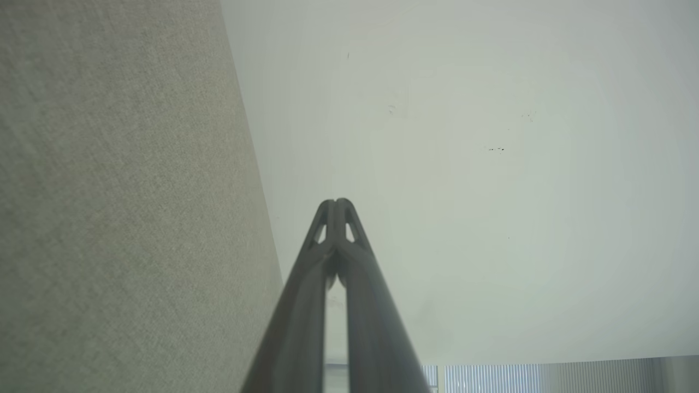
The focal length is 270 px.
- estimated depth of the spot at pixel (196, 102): 24.1 cm
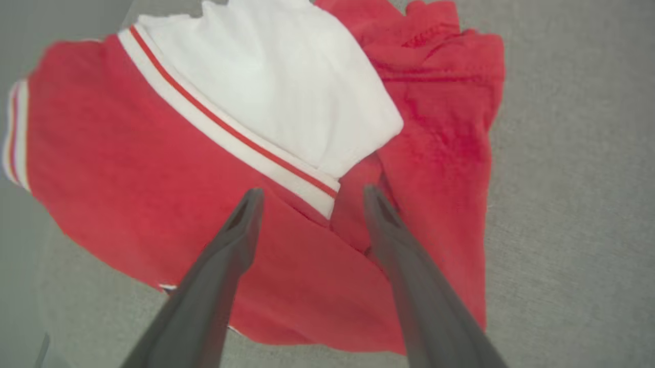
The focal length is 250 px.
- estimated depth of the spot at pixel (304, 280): 12.9 cm
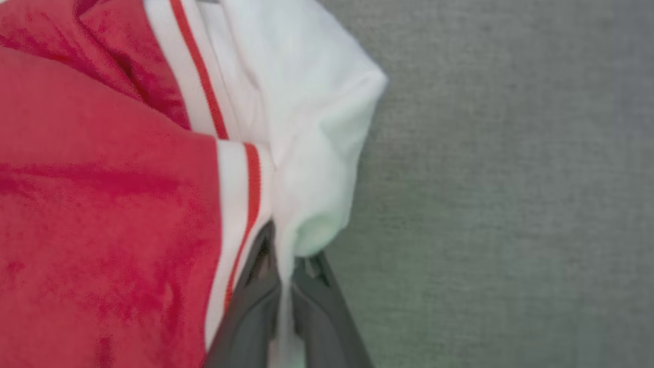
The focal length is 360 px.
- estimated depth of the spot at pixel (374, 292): 12.2 cm
